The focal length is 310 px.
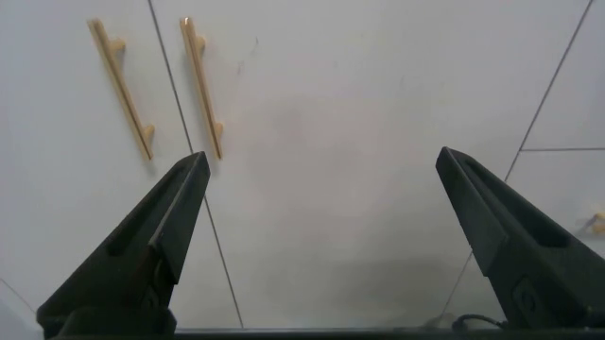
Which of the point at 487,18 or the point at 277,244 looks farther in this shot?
the point at 277,244

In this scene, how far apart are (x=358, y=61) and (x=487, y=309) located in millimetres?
583

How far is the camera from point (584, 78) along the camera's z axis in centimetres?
31.8

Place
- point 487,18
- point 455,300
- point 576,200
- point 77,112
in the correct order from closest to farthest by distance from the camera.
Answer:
point 487,18, point 77,112, point 576,200, point 455,300

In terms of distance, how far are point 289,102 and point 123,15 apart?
0.565 feet

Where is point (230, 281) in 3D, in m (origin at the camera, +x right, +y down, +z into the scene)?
(-0.126, 0.191, 0.537)

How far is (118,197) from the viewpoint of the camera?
1.352 ft

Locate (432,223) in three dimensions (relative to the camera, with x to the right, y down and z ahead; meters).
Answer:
(0.189, 0.074, 0.446)

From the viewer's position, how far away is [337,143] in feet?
1.19

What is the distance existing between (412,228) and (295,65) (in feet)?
0.96

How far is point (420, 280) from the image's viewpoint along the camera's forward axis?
535 millimetres

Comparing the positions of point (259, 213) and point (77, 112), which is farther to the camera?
point (259, 213)

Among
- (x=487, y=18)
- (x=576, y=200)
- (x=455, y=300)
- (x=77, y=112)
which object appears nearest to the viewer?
(x=487, y=18)

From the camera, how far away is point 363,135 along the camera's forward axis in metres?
0.36

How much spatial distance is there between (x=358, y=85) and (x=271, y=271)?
342 millimetres

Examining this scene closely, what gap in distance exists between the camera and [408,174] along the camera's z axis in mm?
392

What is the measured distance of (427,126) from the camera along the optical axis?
35.0 cm

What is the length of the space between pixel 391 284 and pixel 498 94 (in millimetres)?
358

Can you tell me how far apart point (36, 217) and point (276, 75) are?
408mm

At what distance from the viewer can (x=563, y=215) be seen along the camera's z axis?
0.45 meters

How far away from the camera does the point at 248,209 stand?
16.83 inches

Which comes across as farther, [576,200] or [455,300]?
[455,300]

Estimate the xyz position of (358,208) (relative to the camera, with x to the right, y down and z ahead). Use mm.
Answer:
(78, 49, 427)
